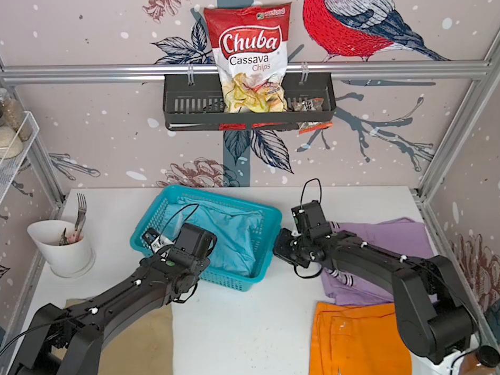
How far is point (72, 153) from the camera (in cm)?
117.7
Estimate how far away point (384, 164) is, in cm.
122.6
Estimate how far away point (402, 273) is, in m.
0.567
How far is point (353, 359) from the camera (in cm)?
86.4
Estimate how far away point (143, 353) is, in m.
0.893
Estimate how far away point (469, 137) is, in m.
1.059
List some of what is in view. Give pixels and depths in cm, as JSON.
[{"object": "metal utensils in cup", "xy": [76, 235], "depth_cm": 102.0}]
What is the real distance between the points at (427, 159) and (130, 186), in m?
0.948
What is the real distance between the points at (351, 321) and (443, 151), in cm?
59.6
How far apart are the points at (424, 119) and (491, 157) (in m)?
0.214
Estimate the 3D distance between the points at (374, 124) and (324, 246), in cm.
56.5
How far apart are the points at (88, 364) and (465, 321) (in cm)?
51.5
